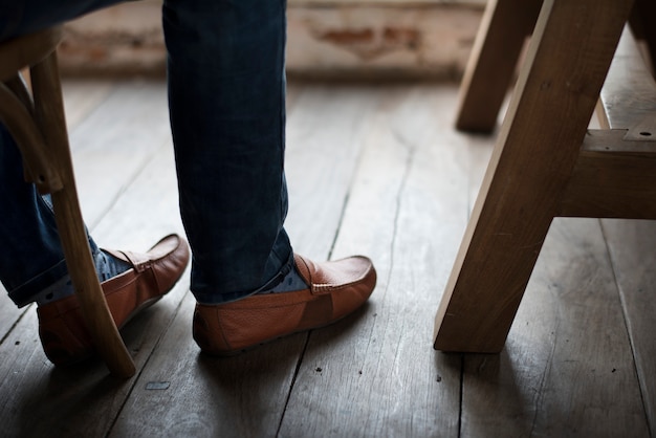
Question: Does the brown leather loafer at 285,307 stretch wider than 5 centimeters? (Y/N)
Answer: Y

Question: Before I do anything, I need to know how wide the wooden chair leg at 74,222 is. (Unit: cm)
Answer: 3 centimeters

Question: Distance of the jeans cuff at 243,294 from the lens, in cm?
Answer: 172 centimeters

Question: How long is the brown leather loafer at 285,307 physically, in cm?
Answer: 28 centimeters

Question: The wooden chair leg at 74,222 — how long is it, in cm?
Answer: 42 centimeters

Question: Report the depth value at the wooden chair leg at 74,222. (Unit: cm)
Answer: 157 centimeters

